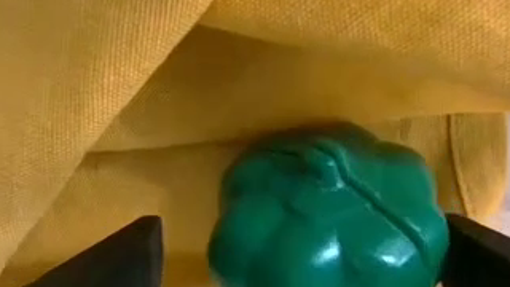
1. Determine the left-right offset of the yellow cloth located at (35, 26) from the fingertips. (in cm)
4.4 cm to the left
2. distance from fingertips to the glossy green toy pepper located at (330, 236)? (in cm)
~2.1 cm
